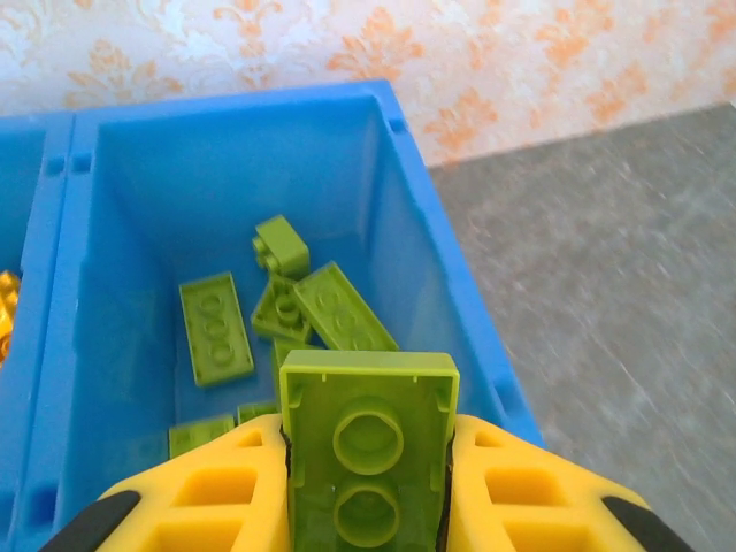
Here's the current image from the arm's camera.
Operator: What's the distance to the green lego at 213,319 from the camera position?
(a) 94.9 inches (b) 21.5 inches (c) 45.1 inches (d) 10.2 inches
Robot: (d)
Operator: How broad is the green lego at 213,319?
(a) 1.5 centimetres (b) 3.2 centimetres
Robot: (b)
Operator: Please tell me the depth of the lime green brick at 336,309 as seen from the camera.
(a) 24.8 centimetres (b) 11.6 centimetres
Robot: (a)
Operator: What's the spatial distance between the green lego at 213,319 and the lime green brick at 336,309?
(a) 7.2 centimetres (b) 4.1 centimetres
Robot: (a)
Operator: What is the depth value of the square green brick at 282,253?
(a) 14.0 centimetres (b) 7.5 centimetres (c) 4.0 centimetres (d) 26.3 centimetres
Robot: (d)
